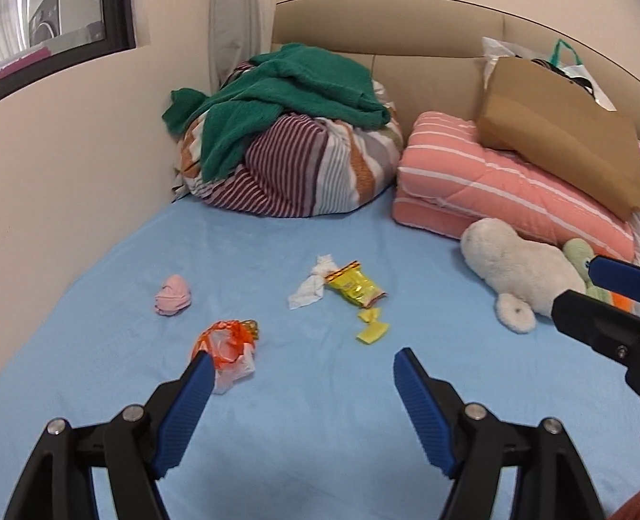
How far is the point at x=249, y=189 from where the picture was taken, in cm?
~63.9 centimetres
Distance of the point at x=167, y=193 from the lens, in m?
~0.768 metres
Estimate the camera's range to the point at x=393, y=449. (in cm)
~28.1 centimetres
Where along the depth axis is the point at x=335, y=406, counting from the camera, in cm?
~32.8 centimetres
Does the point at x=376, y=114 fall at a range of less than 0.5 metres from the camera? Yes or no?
no
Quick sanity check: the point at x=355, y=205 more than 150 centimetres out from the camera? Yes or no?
no
